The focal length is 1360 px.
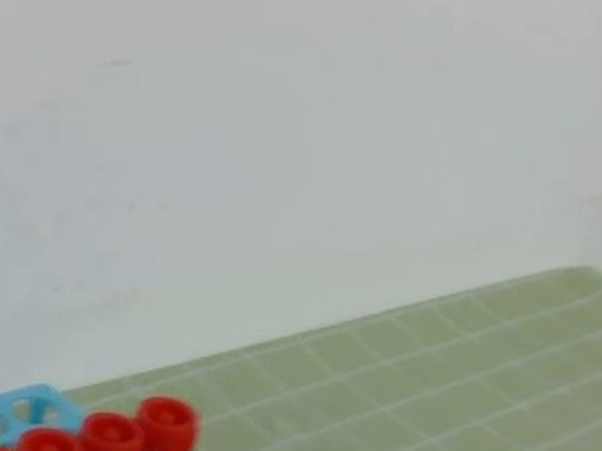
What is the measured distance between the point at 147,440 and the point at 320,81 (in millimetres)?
304

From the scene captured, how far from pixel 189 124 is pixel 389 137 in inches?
6.89

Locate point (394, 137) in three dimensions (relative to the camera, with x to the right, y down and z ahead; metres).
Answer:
(0.060, -0.056, 0.898)

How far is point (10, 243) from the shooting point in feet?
2.338

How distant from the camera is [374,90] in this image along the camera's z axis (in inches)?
33.96

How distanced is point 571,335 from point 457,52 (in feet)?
0.843

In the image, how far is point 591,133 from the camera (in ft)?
3.489

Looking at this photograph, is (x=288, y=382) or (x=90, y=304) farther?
(x=288, y=382)

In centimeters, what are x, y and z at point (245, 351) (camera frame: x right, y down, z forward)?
(-3.5, 8.1, 88.1)

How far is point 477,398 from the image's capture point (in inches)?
35.78

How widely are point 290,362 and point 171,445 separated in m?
0.288

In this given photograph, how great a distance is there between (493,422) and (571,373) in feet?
0.381

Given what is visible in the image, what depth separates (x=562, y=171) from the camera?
1057 millimetres

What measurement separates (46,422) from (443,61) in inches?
14.73

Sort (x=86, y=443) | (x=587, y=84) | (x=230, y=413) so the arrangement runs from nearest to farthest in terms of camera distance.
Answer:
1. (x=86, y=443)
2. (x=230, y=413)
3. (x=587, y=84)

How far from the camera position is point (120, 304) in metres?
0.787

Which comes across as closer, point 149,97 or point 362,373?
point 149,97

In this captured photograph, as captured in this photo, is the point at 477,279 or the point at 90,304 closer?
the point at 90,304

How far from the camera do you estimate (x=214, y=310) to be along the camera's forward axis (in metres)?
0.846

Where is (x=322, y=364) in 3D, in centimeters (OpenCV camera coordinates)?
(1.4, 9.1, 88.7)

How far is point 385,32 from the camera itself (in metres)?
0.847

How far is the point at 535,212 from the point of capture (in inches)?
41.63

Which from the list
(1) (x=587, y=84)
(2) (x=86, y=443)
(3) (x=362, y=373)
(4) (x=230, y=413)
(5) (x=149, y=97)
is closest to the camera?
(2) (x=86, y=443)
